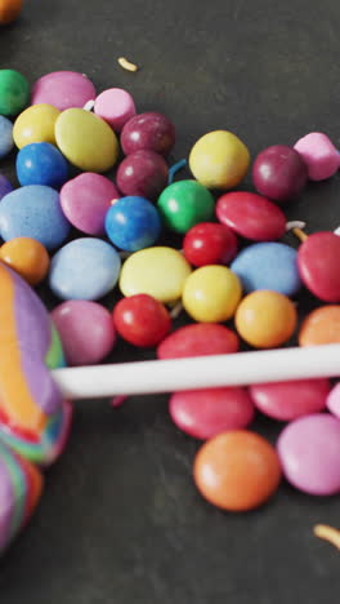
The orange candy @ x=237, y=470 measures 15 mm across.
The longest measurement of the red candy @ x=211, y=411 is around 15 mm.
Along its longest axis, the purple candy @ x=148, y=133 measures 12 mm.
